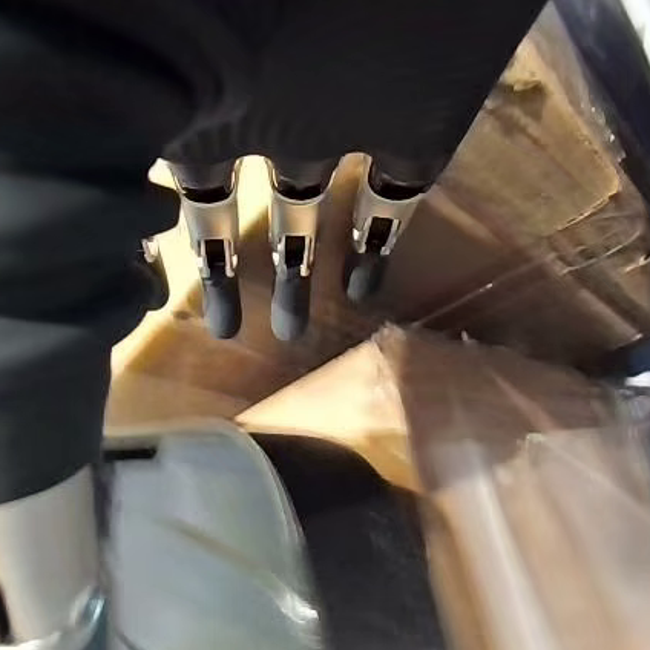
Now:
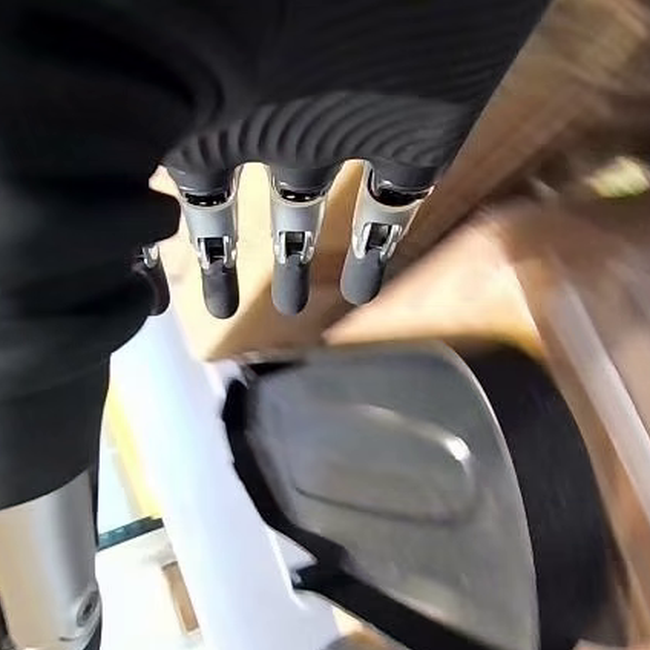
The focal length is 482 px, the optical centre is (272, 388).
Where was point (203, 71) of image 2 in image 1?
on the gripper
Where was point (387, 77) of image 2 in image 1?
on the gripper
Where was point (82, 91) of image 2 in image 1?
on the gripper
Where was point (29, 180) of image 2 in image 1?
on the gripper
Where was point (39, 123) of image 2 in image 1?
on the gripper
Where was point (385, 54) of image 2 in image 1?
on the gripper
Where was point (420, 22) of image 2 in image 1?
on the gripper
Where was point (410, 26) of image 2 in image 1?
on the gripper
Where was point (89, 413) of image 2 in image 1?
on the gripper
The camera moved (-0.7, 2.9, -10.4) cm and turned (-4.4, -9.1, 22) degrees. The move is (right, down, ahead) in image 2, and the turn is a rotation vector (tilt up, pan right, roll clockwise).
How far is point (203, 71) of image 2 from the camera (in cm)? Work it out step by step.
Same point in image 1: it moves with the camera, so can't triangulate
Estimated depth ≈ 5.2 cm
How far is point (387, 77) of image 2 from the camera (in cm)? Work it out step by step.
Same point in image 1: it moves with the camera, so can't triangulate
Estimated depth ≈ 6.6 cm
